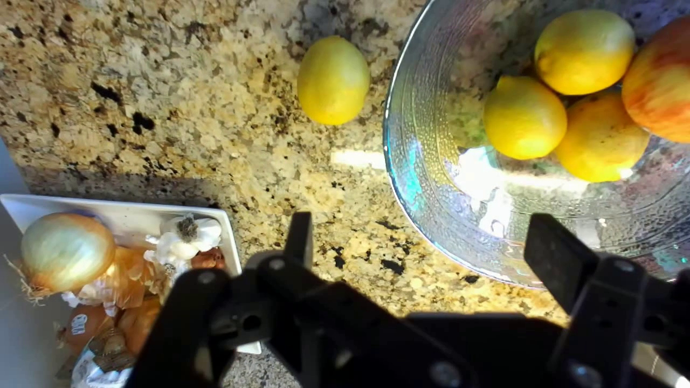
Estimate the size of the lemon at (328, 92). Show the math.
Real size: about 6.7 cm
Edge pixels: (320, 123), (345, 39)
Size in pixels = sqrt((345 - 320)^2 + (123 - 39)^2) = 88 px
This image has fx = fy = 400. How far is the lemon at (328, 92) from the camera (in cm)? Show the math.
Distance from the camera = focal length * real size / size in pixels = 400 * 6.7 / 88 = 30.5 cm
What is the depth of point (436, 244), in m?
0.315
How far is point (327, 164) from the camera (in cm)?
40.5
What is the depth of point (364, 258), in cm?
47.7
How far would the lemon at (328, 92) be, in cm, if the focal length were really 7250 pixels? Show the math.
Distance from the camera = focal length * real size / size in pixels = 7250 * 6.7 / 88 = 552.0 cm
